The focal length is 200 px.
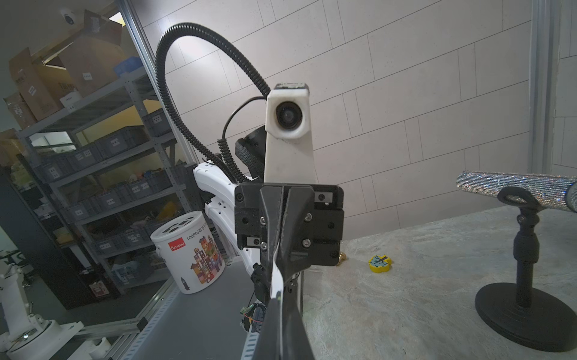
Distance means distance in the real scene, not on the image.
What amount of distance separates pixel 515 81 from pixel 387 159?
346 mm

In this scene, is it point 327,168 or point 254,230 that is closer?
point 254,230

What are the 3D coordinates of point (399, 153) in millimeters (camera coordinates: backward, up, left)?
(-644, 112, -381)

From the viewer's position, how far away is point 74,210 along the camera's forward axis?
2283 mm

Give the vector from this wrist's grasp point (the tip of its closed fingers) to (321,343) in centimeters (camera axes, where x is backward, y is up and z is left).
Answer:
(-32.0, -24.2, -8.5)

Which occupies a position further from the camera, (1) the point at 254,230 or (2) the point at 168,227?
(2) the point at 168,227

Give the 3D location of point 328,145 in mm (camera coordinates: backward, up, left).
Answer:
(-676, 144, -164)

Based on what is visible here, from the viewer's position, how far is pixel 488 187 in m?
0.324

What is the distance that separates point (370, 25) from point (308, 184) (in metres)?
0.602

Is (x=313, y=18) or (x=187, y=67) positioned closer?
(x=313, y=18)

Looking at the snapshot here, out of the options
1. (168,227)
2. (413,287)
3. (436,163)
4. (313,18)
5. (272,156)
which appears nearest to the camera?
(272,156)

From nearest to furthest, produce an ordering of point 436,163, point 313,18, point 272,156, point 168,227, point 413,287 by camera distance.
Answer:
point 272,156
point 413,287
point 313,18
point 436,163
point 168,227

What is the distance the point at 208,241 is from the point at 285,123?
64.7cm

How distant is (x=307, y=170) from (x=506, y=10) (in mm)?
731

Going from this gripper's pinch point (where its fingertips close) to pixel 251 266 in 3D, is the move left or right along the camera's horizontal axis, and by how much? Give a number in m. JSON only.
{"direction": "left", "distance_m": 0.067}

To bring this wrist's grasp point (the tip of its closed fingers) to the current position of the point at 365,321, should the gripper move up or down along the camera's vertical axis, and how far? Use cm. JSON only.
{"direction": "down", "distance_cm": 20.4}

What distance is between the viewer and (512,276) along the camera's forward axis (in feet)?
1.315

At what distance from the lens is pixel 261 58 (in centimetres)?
62.7

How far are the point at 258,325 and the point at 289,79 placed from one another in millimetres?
649

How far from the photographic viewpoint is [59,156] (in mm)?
2079

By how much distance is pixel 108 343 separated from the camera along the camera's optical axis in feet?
2.034

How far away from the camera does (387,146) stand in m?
0.644

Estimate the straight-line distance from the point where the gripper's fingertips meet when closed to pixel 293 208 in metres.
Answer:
0.073

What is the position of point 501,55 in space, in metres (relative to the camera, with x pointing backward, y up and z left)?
(-0.524, 0.330, -0.573)

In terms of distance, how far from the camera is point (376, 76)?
23.23 inches

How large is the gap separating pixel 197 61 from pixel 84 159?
220.1 centimetres

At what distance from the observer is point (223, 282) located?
709 mm
